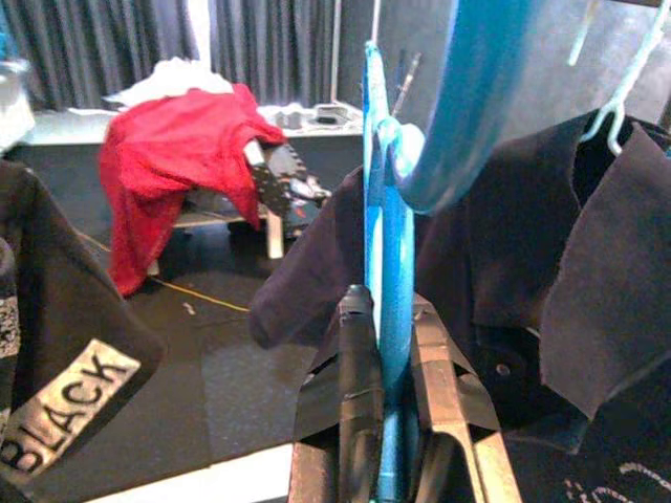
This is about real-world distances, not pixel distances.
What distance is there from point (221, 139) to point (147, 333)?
1.040m

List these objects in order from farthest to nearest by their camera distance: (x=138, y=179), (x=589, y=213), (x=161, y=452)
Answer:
(x=138, y=179), (x=161, y=452), (x=589, y=213)

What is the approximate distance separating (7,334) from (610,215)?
1.091 ft

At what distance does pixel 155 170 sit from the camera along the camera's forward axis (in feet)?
3.805

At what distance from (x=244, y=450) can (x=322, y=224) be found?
0.744 m

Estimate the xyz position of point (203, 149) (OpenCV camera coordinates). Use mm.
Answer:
(-389, -284, 1247)

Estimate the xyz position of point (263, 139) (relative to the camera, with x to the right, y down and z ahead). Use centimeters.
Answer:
(-23.1, -33.8, 135.6)

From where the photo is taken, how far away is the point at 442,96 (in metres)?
0.052

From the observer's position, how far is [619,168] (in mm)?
228

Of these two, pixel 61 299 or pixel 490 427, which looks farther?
pixel 61 299

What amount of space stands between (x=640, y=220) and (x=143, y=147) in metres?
1.234

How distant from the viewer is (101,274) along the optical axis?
295 millimetres

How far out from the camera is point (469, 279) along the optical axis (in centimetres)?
28.9

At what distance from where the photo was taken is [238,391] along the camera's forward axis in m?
1.049

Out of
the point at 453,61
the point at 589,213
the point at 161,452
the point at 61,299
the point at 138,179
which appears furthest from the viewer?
the point at 138,179

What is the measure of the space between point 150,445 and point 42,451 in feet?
2.369

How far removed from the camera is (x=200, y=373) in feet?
3.558

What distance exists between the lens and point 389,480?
0.233ft

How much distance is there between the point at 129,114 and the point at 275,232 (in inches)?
25.72

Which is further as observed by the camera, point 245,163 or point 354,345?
point 245,163

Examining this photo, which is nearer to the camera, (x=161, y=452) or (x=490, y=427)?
(x=490, y=427)

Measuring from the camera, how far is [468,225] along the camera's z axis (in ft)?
0.914

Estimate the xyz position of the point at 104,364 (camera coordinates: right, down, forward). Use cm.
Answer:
(-16.3, 8.3, 29.7)
